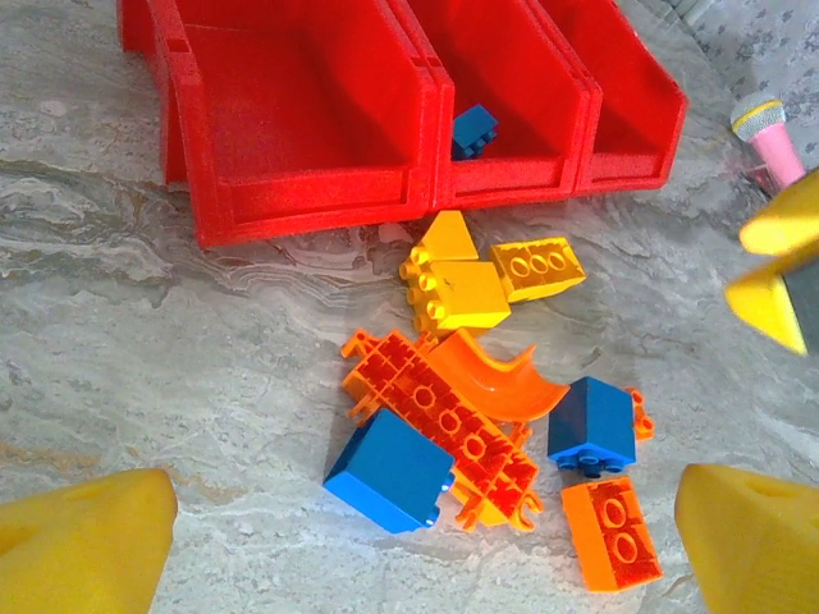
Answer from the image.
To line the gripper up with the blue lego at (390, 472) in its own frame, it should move 1.2 cm to the left and 7.1 cm down.
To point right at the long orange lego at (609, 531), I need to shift 9.3 cm to the right and 13.2 cm down.
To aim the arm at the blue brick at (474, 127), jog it 3.3 cm to the right and 3.8 cm up.
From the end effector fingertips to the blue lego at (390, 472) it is 10.8 cm.
